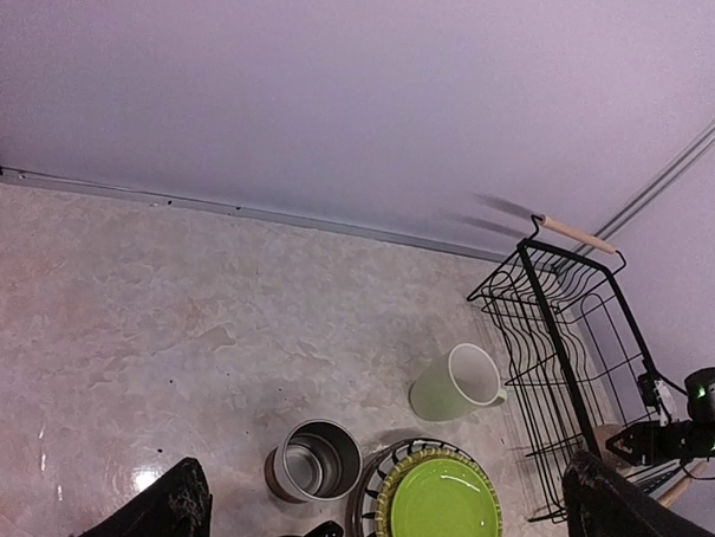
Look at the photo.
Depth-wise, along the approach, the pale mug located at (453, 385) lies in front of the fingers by thirty centimetres.
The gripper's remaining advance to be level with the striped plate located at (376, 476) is twenty-two centimetres.
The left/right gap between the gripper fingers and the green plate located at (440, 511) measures seven centimetres to the right.
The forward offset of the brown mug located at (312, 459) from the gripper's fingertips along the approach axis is twenty-three centimetres.
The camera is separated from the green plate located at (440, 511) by forty-two centimetres.
